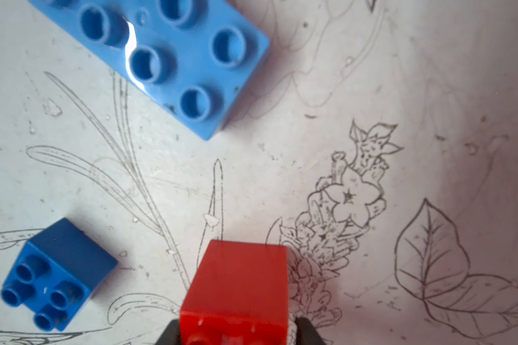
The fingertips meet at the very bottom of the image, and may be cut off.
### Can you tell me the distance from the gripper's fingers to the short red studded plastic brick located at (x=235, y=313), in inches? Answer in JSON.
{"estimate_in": 0.9}

